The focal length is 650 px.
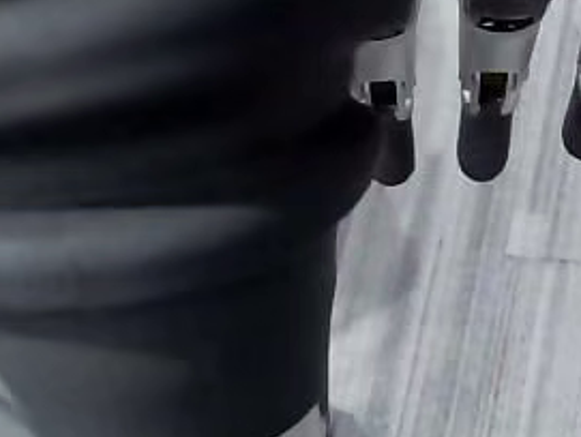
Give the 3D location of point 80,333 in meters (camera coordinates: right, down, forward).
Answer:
(-0.015, 0.009, 0.051)

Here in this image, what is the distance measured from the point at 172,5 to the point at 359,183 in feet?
0.073

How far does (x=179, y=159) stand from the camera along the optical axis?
0.165 ft

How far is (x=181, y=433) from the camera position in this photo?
0.176 ft

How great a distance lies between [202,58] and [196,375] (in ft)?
0.079

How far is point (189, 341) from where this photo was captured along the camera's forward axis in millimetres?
52

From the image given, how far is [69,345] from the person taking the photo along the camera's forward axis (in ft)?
0.169

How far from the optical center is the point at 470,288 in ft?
2.046

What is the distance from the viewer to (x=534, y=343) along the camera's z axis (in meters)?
0.569

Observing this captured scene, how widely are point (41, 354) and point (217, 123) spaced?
0.022 m

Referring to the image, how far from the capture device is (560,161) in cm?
63.7

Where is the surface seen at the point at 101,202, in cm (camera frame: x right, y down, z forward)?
(-1.4, -0.1, 5.2)

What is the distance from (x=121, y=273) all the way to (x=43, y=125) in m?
0.011

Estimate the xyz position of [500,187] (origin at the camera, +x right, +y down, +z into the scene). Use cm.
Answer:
(21.9, -3.4, 65.7)

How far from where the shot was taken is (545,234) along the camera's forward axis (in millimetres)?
610

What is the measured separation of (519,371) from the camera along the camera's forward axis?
0.565 metres
